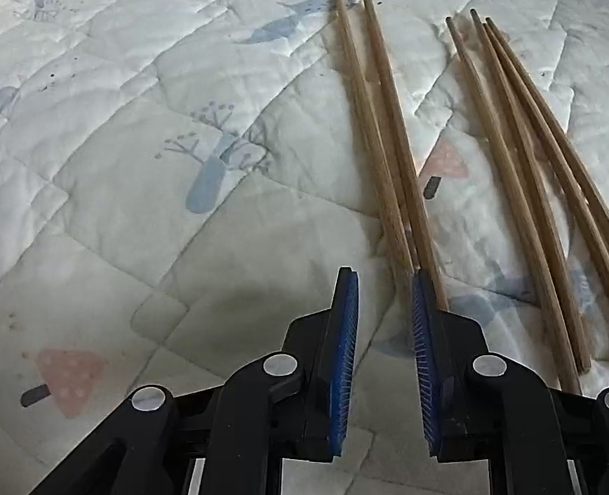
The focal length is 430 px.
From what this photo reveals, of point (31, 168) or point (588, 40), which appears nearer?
point (31, 168)

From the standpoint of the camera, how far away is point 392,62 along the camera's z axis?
21.9 cm

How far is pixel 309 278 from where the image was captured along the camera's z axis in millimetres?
157

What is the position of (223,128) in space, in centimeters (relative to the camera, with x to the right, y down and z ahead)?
(-3.8, -5.2, 19.0)

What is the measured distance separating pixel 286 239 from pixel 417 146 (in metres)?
0.08

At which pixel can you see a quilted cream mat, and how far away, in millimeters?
[65,111], 193 millimeters

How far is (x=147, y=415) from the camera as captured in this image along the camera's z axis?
7.4 centimetres

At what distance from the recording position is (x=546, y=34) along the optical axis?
0.810ft

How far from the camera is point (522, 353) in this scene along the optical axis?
142 mm

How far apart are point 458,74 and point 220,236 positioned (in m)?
0.16

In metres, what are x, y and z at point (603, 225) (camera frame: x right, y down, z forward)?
(0.137, -0.005, 0.167)

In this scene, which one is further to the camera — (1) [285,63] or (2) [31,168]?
(1) [285,63]

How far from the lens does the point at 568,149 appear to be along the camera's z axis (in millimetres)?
187

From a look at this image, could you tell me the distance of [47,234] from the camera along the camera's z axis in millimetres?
160

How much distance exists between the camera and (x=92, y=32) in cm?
22.7

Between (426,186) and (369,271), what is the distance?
48mm

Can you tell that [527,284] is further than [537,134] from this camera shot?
No
